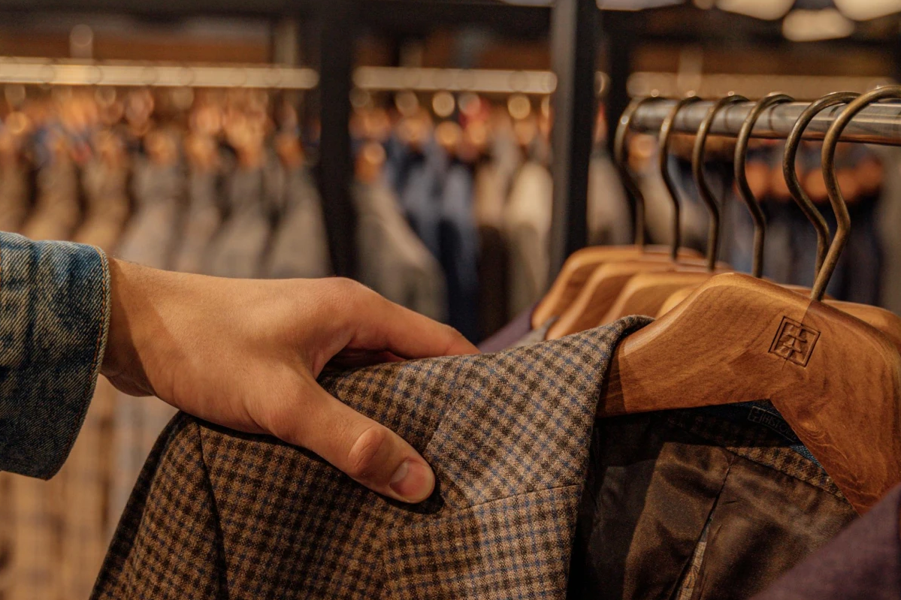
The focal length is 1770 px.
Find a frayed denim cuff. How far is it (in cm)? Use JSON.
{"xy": [36, 354], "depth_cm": 95.2}
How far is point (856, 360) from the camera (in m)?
0.878
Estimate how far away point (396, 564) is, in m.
0.921
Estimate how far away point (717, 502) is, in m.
0.952
